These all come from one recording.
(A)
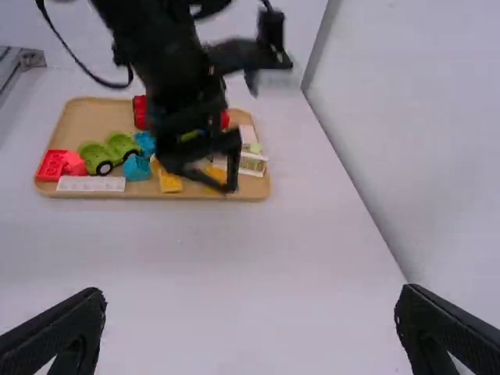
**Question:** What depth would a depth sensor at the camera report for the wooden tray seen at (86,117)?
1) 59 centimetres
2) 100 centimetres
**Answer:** 1)

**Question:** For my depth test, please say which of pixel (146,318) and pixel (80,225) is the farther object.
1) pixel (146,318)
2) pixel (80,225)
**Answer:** 2)

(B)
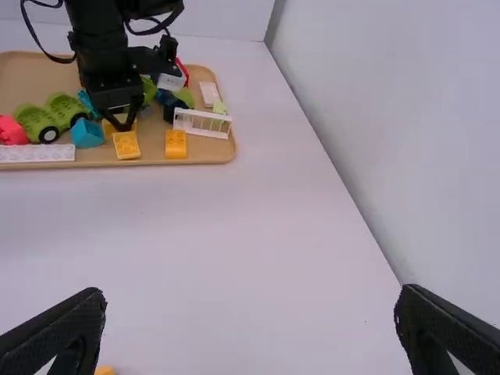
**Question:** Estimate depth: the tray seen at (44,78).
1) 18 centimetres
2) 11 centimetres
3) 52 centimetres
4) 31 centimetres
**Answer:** 3)

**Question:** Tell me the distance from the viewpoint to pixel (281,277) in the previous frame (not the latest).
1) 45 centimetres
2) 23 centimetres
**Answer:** 1)

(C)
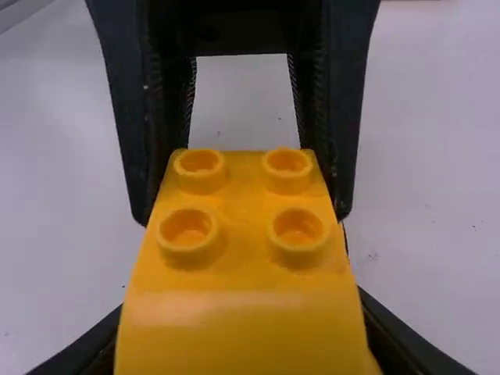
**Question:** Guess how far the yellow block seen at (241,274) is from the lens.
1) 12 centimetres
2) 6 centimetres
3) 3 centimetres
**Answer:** 2)

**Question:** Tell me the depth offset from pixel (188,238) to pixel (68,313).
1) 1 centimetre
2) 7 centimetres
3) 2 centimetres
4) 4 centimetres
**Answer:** 4)

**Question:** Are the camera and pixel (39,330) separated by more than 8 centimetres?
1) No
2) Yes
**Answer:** 2)

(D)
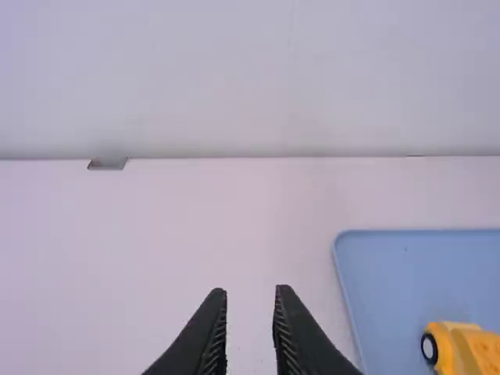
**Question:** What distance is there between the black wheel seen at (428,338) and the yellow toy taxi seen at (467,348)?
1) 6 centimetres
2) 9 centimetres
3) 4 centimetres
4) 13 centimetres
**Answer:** 3)

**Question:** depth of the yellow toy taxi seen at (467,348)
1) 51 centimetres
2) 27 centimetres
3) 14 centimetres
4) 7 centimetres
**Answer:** 2)

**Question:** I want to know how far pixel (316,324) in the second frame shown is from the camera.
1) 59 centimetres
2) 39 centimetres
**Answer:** 2)

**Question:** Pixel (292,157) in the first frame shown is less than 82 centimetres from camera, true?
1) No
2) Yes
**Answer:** 2)

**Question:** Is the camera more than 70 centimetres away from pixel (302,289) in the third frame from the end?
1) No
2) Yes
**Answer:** 1)

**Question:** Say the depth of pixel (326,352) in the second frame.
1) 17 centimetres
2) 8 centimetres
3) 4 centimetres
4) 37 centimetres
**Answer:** 4)

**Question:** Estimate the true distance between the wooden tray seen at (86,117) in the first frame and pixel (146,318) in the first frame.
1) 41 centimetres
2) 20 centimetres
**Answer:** 1)

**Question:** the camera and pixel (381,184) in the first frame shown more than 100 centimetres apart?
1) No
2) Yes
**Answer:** 1)

